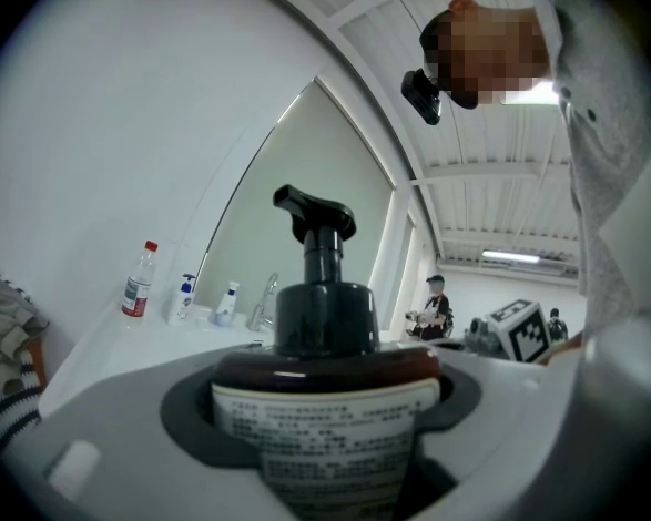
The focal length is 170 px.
Operator: Estimate, in the real 3D scene, the distance from the pump bottle at (322,331) to the surface at (217,299). Write N/A for anything that's not in the picture.
Robot: roughly 86.5 cm
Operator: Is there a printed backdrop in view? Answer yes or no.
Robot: no
Operator: Judging by depth only, is the surface at (347,272) nearer to the viewer than the surface at (225,285)? Answer yes or no.
Robot: no
